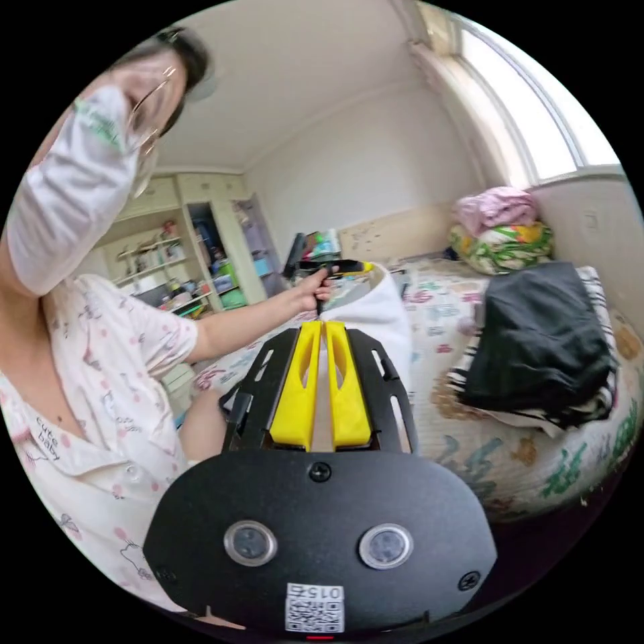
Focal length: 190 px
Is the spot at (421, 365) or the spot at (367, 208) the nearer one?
It's the spot at (421, 365).

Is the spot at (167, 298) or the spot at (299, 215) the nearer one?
It's the spot at (167, 298).

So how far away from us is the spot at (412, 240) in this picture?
Its depth is about 2.29 m.

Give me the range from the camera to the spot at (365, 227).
I'd say 2.56 m.

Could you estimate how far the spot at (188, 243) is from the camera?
Around 2.49 m.

